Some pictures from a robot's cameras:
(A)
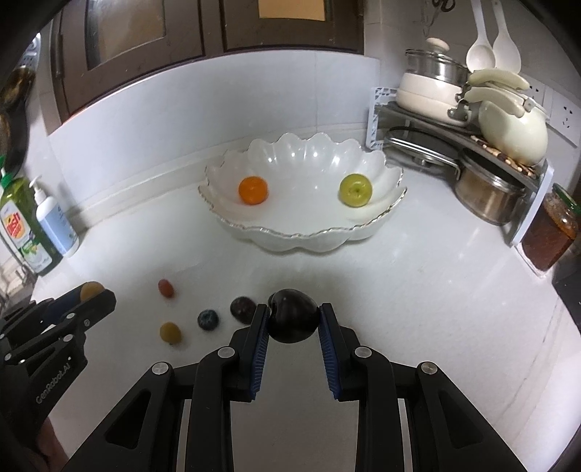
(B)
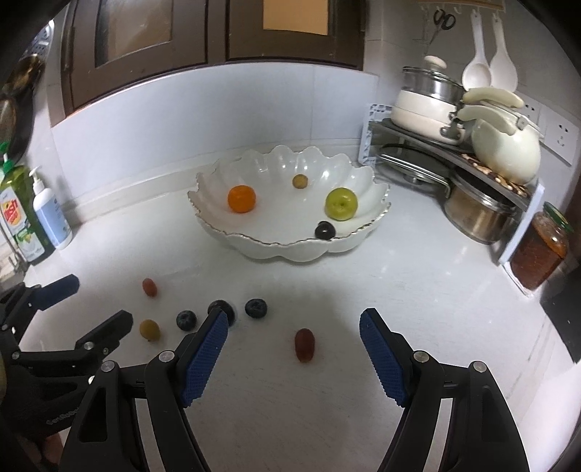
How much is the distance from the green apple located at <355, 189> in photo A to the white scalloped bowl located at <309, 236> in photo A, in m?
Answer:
Approximately 0.136 meters.
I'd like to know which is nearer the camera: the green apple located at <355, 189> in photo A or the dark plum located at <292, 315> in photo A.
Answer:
The dark plum.
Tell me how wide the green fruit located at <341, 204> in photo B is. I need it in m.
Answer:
Approximately 0.049 meters.
